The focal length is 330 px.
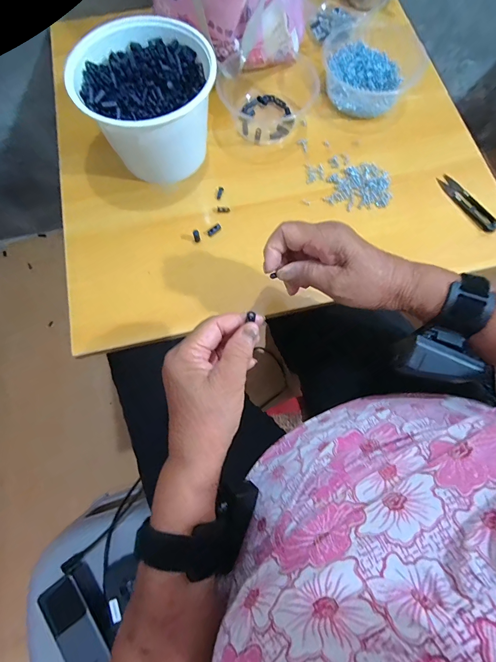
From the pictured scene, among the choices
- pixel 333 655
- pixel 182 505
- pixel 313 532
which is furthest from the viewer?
pixel 182 505

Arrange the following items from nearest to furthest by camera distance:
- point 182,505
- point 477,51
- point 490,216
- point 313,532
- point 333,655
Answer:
point 333,655, point 313,532, point 182,505, point 490,216, point 477,51

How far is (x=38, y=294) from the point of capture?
101.2 cm

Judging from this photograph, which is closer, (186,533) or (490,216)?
(186,533)

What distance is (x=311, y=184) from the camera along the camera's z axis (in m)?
0.468

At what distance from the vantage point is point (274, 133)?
48.6cm

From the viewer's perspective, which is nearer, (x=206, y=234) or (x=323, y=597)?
(x=323, y=597)

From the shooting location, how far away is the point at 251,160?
1.566 ft

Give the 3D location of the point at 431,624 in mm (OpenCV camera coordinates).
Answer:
(78, 124, 141)

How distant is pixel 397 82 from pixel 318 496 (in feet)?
1.905

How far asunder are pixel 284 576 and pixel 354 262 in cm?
22.6

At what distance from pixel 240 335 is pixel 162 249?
22.0 centimetres

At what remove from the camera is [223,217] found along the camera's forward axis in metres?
0.448

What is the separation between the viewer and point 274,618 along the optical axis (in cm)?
16.7

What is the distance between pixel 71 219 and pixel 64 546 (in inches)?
19.02

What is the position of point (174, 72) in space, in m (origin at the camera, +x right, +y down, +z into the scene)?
(-0.092, -0.322, 0.413)

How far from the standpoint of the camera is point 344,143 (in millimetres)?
488

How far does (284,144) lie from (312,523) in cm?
47.9

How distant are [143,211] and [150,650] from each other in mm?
446

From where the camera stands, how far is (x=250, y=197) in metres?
0.459

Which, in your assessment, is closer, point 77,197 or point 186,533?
point 186,533

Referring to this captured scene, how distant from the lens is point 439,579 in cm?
16.0

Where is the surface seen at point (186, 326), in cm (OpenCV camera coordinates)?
(-7.7, -0.5, 41.0)
